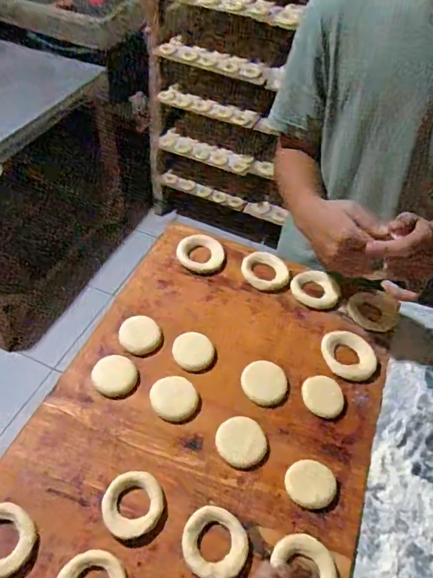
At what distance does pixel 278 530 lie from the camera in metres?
0.518

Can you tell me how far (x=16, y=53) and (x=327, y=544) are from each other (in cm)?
175.7

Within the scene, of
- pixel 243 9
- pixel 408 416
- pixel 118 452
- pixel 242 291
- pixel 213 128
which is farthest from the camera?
pixel 213 128

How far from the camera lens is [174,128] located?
6.438ft

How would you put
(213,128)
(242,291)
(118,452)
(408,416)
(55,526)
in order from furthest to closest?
(213,128) → (242,291) → (408,416) → (118,452) → (55,526)

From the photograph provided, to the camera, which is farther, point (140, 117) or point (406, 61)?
point (140, 117)

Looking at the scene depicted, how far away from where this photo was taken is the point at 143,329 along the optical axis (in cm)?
66.4

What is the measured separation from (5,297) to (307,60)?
4.660 ft

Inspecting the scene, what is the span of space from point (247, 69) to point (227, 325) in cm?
128.4

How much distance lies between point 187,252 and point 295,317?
0.721ft

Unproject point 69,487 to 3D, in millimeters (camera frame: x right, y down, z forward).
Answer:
(-177, 238, 543)

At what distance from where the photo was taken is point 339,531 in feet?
1.723

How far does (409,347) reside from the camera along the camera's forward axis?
27.96 inches

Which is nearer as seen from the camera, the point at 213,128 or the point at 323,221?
the point at 323,221

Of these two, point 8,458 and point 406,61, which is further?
point 406,61

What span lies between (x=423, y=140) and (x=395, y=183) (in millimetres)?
74

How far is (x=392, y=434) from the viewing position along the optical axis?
0.613 metres

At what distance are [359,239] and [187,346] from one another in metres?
0.283

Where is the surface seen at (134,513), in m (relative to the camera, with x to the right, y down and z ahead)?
(-0.093, 0.256, 0.517)

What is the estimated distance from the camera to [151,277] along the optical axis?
75.6 centimetres

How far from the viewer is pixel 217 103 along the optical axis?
1766 mm

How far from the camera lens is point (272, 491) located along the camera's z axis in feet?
1.799

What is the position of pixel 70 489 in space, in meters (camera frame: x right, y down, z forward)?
(-0.174, 0.240, 0.541)
